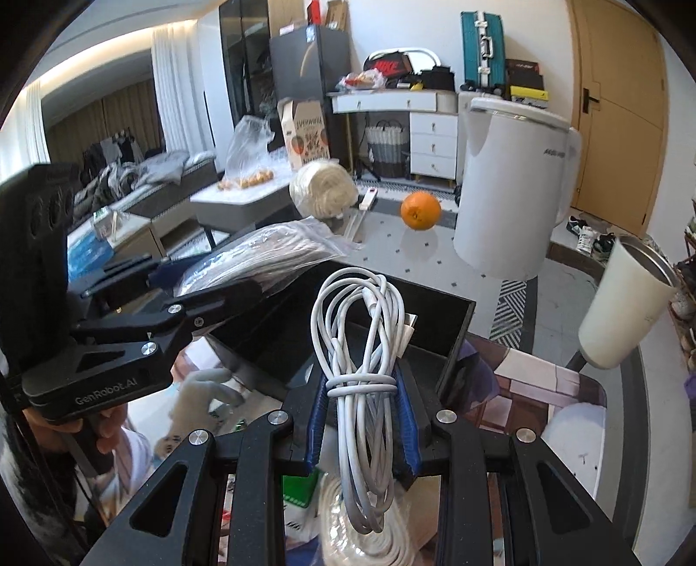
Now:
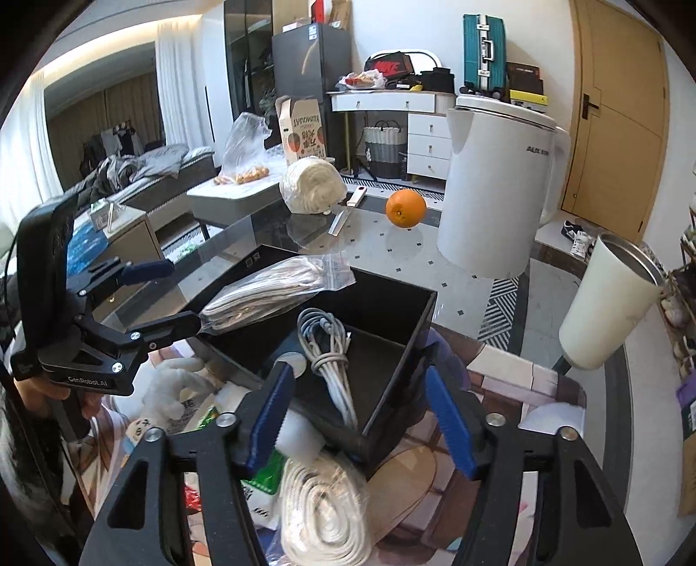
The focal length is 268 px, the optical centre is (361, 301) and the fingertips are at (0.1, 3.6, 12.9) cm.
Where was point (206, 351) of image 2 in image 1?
[234, 360]
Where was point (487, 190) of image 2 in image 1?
[505, 192]
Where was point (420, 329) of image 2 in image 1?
[462, 340]
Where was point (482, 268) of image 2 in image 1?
[500, 269]
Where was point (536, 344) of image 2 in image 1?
[547, 341]
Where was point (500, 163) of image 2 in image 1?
[518, 165]
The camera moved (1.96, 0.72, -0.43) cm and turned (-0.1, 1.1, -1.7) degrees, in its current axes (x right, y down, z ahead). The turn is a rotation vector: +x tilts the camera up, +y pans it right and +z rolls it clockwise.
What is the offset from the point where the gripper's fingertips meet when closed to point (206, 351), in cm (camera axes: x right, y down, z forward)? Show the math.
Match in image 1: (234, 360)
Lens distortion: too large to triangulate
Depth ≈ 17.1 cm
Right of the camera ≈ -11.4 cm
Down from the camera ≈ 3.7 cm
From the fingertips = (right, down, depth) - fingertips = (-11.4, 3.7, 17.1) - (0.1, 3.6, 12.9) = (-11.5, 0.1, 4.2) cm
Would closing now pinch that exact spot? no
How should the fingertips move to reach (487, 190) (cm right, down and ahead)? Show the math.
Match in image 1: (505, 192)
Lens distortion: too large to triangulate
Depth ≈ 26.3 cm
Right of the camera ≈ 14.5 cm
Down from the camera ≈ -12.8 cm
From the fingertips = (right, down, depth) - fingertips = (14.5, -12.8, 26.3) - (0.1, 3.6, 12.9) = (14.4, -16.4, 13.4) cm
Would closing now pinch that exact spot? no
